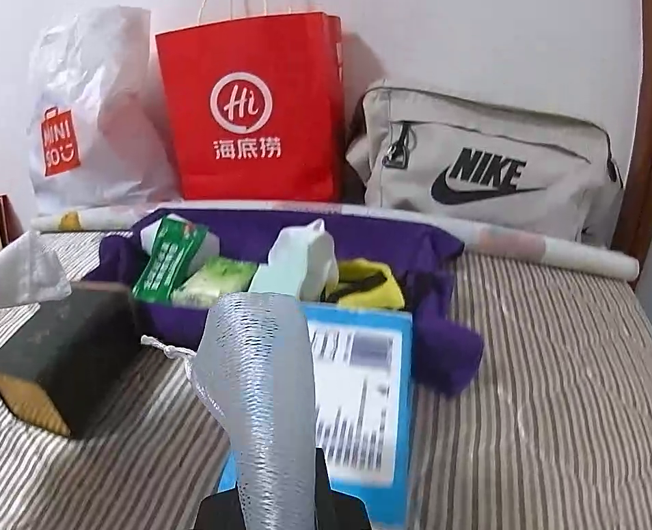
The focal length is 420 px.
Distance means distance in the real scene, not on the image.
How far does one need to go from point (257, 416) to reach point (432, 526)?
177 mm

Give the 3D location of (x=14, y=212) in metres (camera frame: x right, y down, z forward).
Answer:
(-0.727, -0.167, 0.803)

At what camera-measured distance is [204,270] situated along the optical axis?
39.7 centimetres

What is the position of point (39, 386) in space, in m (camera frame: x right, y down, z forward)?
(-0.188, 0.072, 0.221)

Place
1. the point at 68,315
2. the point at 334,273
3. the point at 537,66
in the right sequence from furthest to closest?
1. the point at 537,66
2. the point at 334,273
3. the point at 68,315

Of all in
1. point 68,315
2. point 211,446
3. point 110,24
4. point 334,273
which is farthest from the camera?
point 110,24

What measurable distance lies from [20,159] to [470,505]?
3.276 feet

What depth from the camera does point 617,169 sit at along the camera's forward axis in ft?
1.825

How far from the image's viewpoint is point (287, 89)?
50.5 centimetres

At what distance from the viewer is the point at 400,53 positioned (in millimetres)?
566

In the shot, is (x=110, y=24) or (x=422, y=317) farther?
(x=110, y=24)

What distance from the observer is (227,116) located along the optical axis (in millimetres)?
534

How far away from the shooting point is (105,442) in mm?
251

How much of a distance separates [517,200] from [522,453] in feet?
1.046

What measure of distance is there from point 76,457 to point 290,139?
17.48 inches

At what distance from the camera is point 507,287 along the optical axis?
42.9 cm

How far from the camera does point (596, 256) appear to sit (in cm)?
44.7

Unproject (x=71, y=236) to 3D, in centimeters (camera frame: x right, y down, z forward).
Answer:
(-38.7, -6.0, 56.5)

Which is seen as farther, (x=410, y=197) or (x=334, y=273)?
(x=410, y=197)

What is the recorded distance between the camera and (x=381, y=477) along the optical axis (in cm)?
17.3

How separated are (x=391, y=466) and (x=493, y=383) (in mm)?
164

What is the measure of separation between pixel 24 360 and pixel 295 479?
0.256 m
